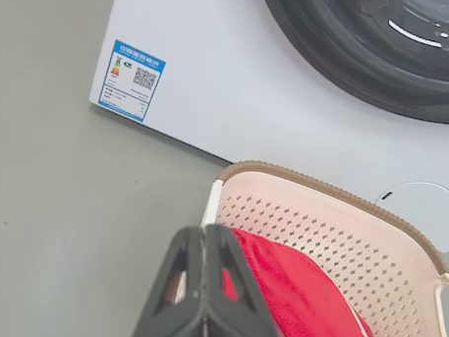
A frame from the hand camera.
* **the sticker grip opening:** 7 cm
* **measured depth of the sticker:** 65 cm
